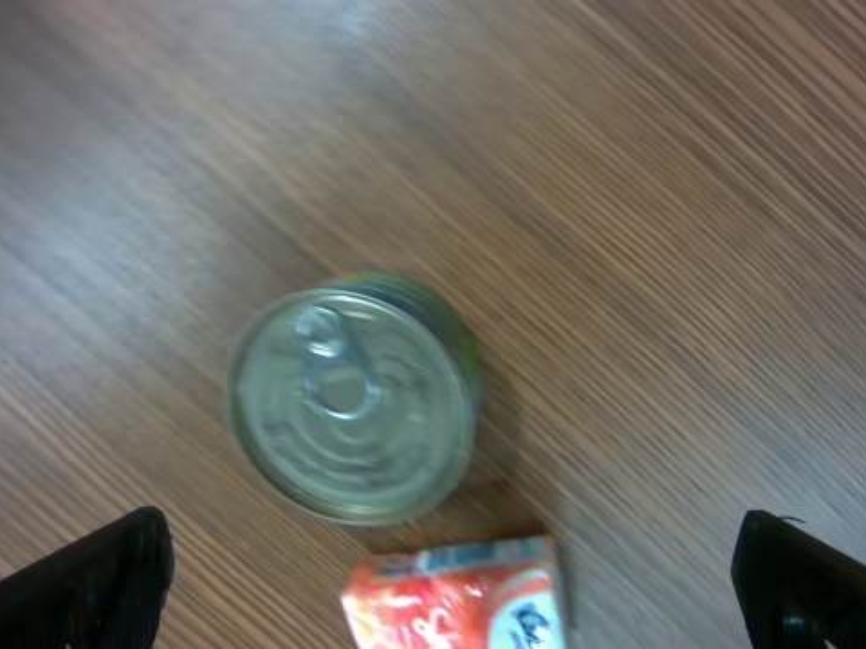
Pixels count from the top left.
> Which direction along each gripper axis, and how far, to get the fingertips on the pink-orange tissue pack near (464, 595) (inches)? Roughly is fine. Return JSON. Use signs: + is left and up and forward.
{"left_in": 0, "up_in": -3, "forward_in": 2}
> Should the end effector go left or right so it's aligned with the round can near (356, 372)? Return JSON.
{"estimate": "left"}
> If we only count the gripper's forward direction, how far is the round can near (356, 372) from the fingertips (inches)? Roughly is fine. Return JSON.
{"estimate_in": 3}
